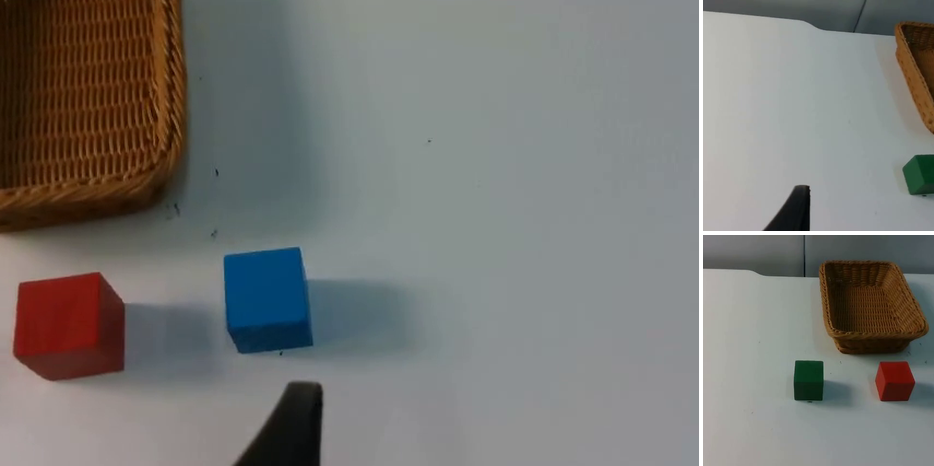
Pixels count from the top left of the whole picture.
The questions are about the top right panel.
camera-to-spot at pixel (770,216) distance: 0.427 m
the spot at pixel (833,70) distance to camera: 0.640 m
depth to the spot at pixel (724,89): 0.549 m
spatial distance the spot at pixel (833,70) to the spot at pixel (770,216): 0.339 m
deeper object, the spot at pixel (826,90) vs the spot at pixel (868,42): The spot at pixel (868,42)
